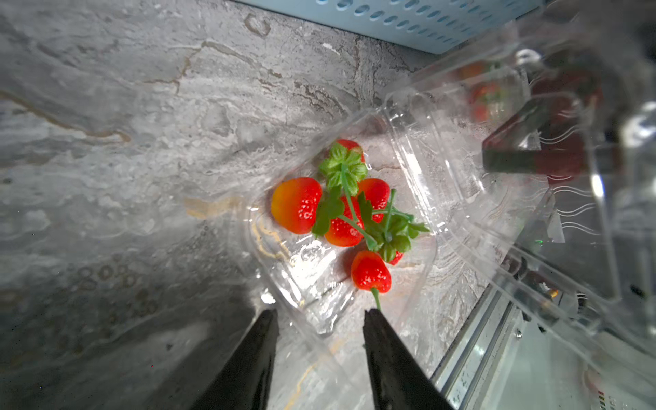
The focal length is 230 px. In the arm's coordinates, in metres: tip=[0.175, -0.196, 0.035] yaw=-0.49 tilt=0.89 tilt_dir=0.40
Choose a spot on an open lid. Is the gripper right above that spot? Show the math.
Open lid: pixel (443, 160)
Going straight down, the gripper lands at: (290, 310)
Error right in the picture ≈ 0.167 m
Error up in the picture ≈ 0.107 m
Picture right, in the arm's axes = (cos(yaw), sin(yaw)) = (cos(-0.49), sin(-0.49)) = (0.882, -0.471)
Picture up, in the arm's axes = (-sin(yaw), cos(yaw)) = (0.471, 0.882)
Move = error right × picture right + error up × picture up = 0.167 × (0.882, -0.471) + 0.107 × (0.471, 0.882) = (0.198, 0.016) m
New position = tip + move = (0.175, -0.196) + (0.198, 0.016) = (0.373, -0.180) m
Length of the move = √(0.198² + 0.016²) = 0.199 m
Lined up (within 0.02 m)? 0.199 ≥ 0.02, so no
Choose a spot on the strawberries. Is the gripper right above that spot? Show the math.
Strawberries: pixel (340, 213)
Going straight down, the gripper lands at: (290, 310)
Error right in the picture ≈ 0.013 m
Error up in the picture ≈ 0.046 m
Picture right, in the arm's axes = (cos(yaw), sin(yaw)) = (cos(-0.49), sin(-0.49)) = (0.882, -0.471)
Picture up, in the arm's axes = (-sin(yaw), cos(yaw)) = (0.471, 0.882)
Move = error right × picture right + error up × picture up = 0.013 × (0.882, -0.471) + 0.046 × (0.471, 0.882) = (0.033, 0.034) m
New position = tip + move = (0.175, -0.196) + (0.033, 0.034) = (0.208, -0.162) m
Length of the move = √(0.033² + 0.034²) = 0.047 m
Lined up (within 0.02 m)? 0.047 ≥ 0.02, so no
